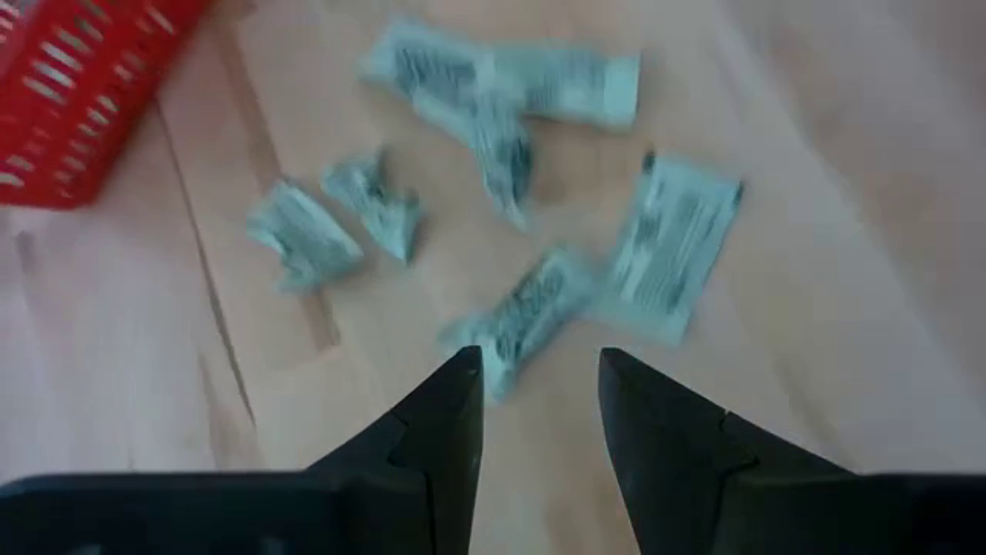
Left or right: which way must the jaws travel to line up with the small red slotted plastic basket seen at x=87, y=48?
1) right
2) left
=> 2) left
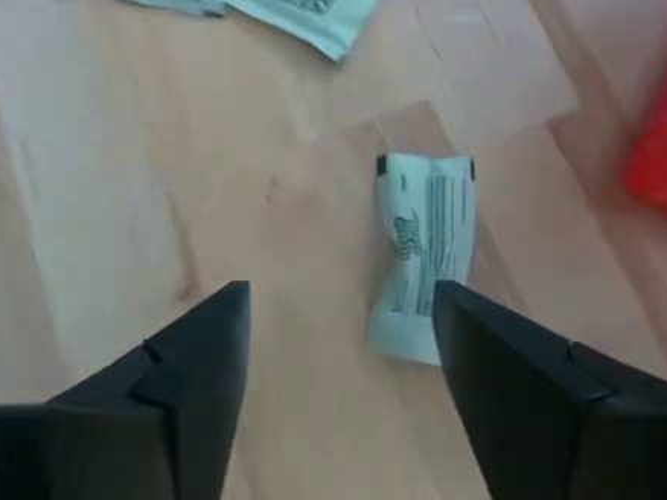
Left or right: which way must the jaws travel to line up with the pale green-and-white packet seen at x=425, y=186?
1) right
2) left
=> 1) right
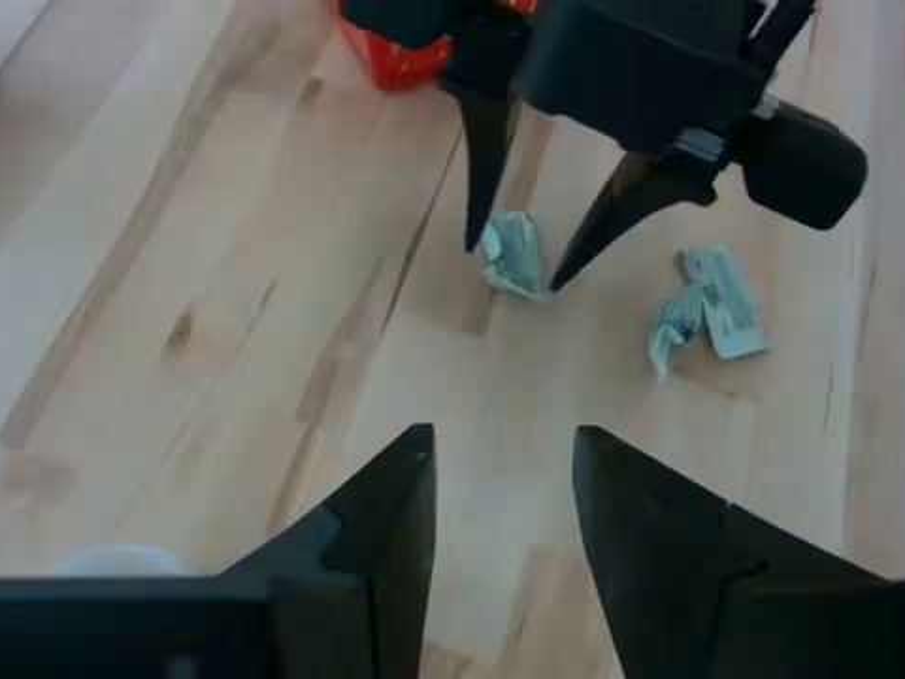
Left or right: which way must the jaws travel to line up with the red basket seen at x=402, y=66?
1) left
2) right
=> 1) left
